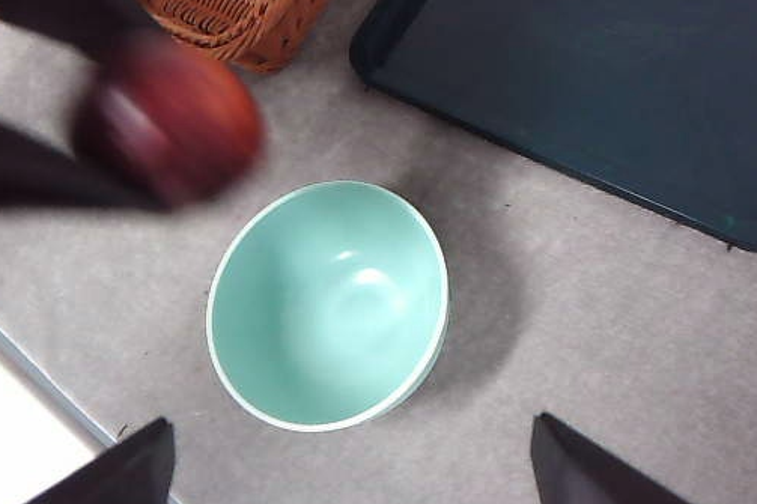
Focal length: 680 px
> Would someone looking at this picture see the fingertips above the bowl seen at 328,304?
no
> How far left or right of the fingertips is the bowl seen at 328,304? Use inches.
0.5 inches left
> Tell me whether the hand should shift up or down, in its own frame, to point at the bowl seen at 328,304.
down
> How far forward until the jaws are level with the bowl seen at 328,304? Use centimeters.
23.4 centimeters
